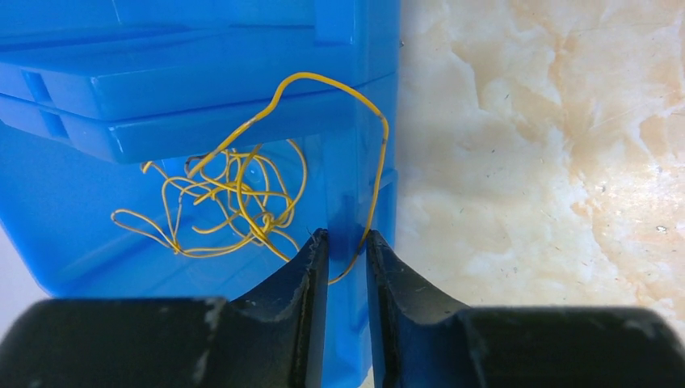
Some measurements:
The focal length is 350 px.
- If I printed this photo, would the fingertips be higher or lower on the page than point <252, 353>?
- higher
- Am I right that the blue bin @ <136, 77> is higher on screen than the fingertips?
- yes
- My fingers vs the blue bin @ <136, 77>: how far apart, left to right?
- 4.8 centimeters to the left
